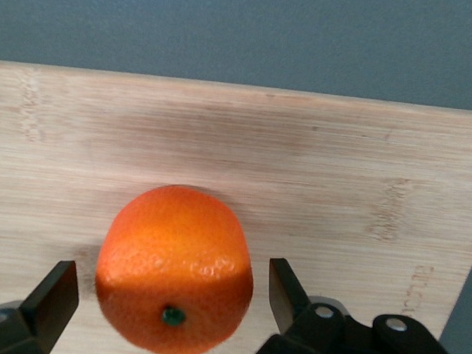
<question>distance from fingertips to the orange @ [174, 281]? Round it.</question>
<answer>I estimate 0.04 meters.</answer>
